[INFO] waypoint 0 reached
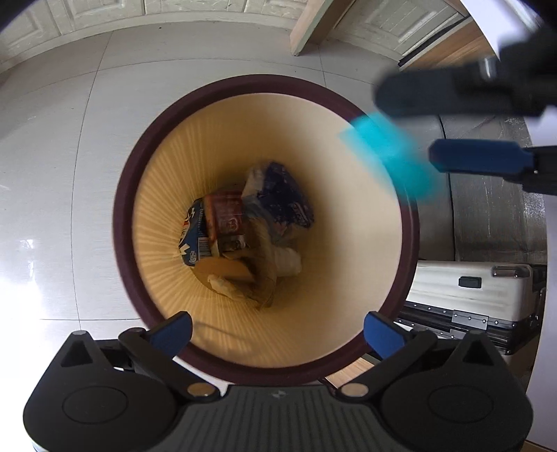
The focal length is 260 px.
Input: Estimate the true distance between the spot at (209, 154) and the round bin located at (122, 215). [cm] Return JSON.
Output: {"estimate_cm": 14.3}
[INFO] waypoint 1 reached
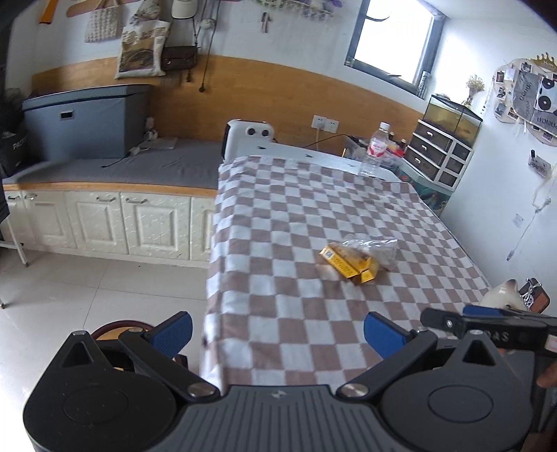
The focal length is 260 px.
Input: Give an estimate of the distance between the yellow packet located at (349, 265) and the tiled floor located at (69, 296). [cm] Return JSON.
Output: {"estimate_cm": 132.5}
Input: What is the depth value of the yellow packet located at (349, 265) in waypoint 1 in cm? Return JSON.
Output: {"estimate_cm": 42.0}
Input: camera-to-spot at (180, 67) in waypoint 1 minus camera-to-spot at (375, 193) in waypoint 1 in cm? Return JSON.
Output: {"estimate_cm": 29.5}
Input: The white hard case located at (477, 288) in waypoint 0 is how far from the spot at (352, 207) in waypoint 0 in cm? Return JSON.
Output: {"estimate_cm": 27.5}
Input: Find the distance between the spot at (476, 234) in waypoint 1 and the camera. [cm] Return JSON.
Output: {"estimate_cm": 107.2}
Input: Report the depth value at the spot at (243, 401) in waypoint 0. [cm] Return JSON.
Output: {"estimate_cm": 5.6}
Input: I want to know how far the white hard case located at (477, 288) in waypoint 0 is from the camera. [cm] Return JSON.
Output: {"estimate_cm": 33.6}
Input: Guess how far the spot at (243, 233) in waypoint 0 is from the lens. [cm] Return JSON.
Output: {"estimate_cm": 34.8}
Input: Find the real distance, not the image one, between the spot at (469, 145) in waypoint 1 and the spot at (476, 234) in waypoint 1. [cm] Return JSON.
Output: {"estimate_cm": 49.8}
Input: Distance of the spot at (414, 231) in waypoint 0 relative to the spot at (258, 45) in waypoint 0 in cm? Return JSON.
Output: {"estimate_cm": 86.0}
